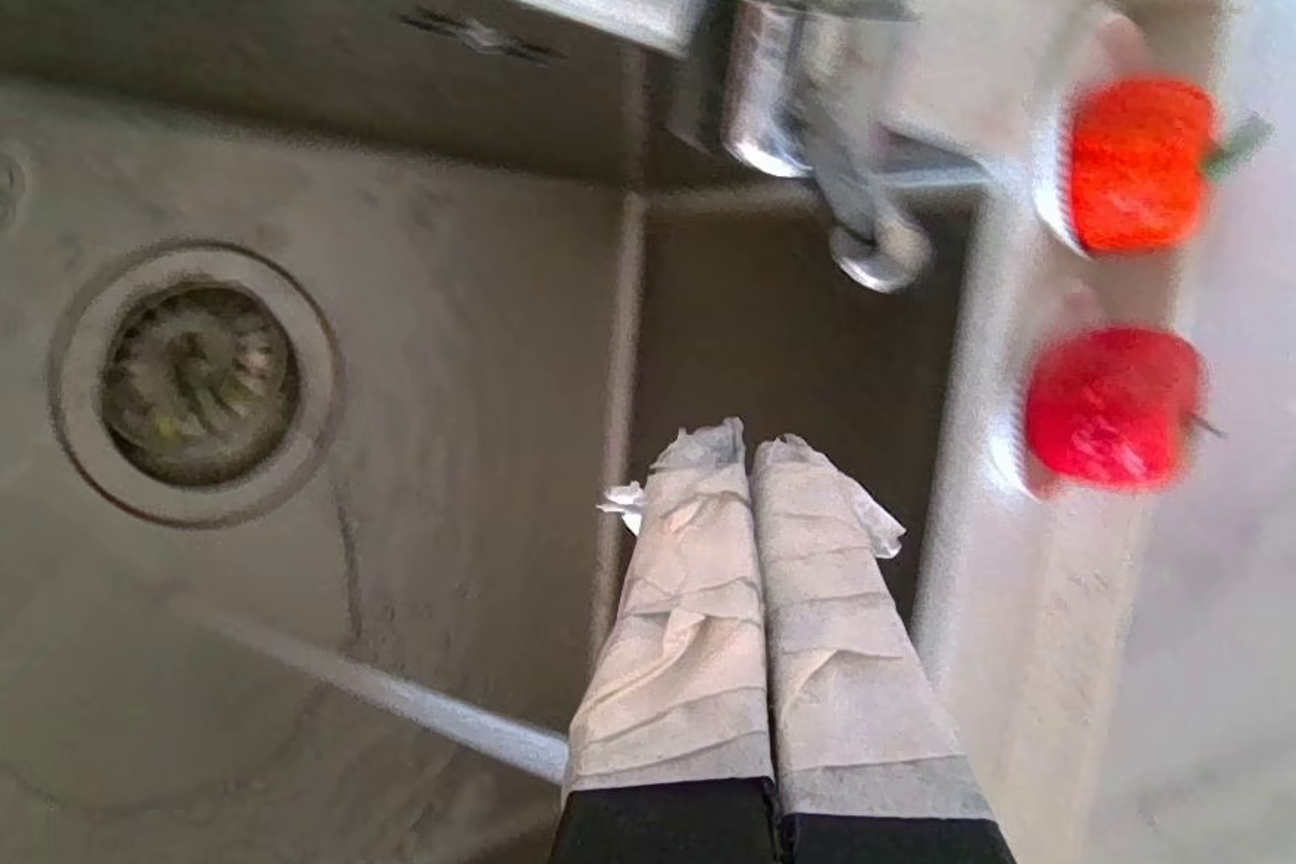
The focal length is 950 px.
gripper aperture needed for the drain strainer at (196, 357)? about 0.11 m
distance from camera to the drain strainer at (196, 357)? about 0.37 m
